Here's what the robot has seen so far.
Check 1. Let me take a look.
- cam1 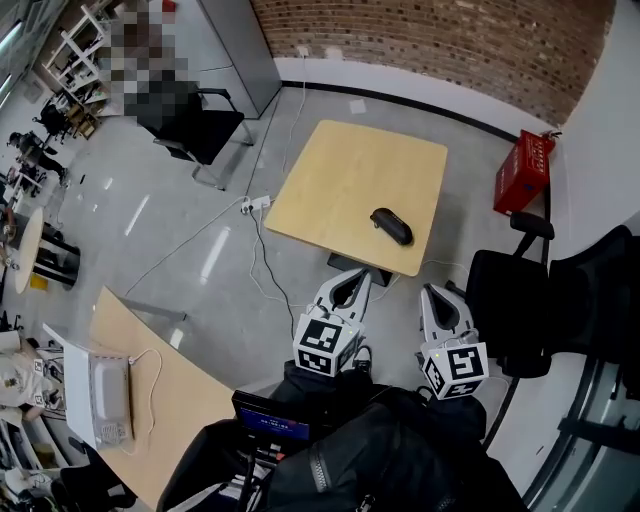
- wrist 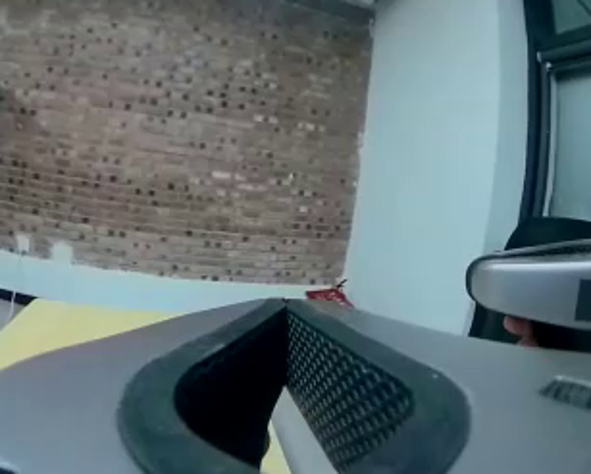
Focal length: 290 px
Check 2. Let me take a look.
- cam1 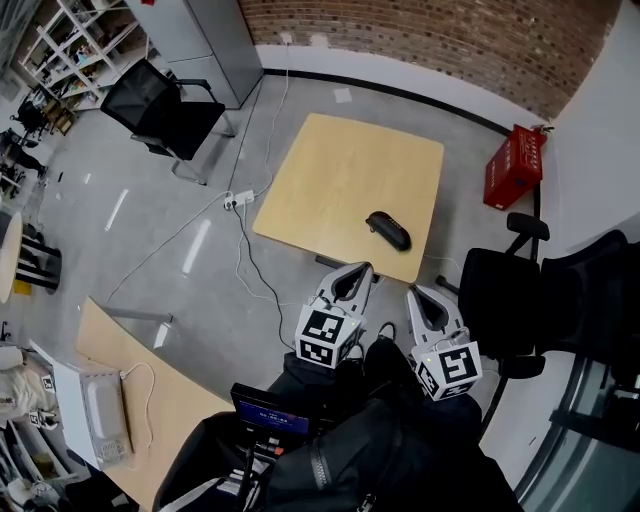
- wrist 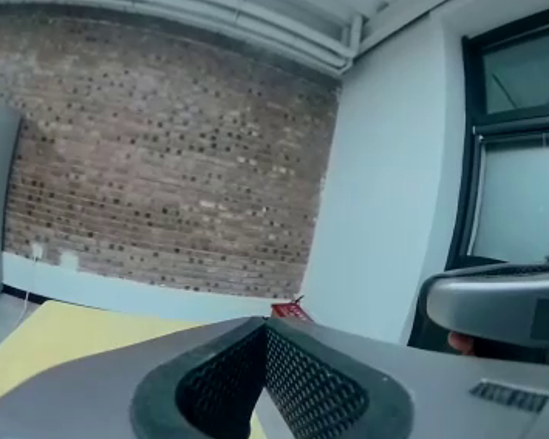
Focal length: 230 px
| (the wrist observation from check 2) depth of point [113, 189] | 1.5 meters. |
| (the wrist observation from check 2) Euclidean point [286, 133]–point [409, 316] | 1.6 meters. |
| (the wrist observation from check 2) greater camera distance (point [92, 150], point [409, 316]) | Point [92, 150]. |
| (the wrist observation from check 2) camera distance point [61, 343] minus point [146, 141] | -1.1 meters. |
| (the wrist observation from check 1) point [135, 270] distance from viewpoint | 1.8 meters. |
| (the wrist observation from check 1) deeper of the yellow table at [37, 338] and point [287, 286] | Point [287, 286]. |
